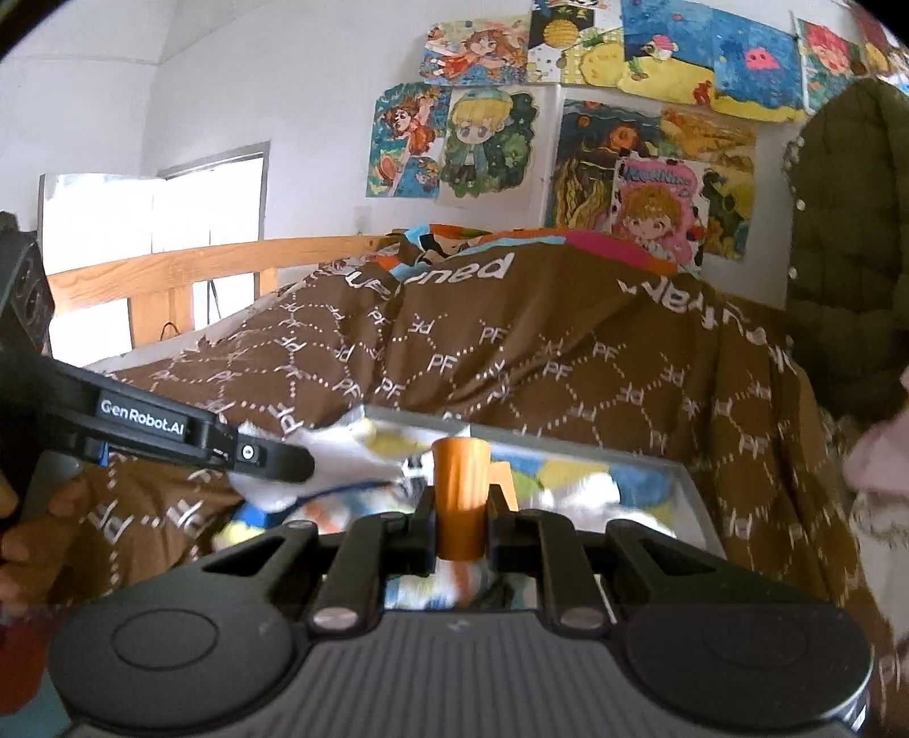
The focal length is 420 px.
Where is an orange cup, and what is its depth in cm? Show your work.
Location: (462, 460)
Opposite edges: (461, 437), (461, 561)
Size in pixels = 561 - 437 = 124 px
Actual size: about 3.6 cm
Depth = focal length * actual size / size in pixels = 420 * 3.6 / 124 = 12.2 cm
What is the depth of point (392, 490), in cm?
27.9
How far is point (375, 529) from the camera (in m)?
0.088
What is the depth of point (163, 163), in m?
1.538
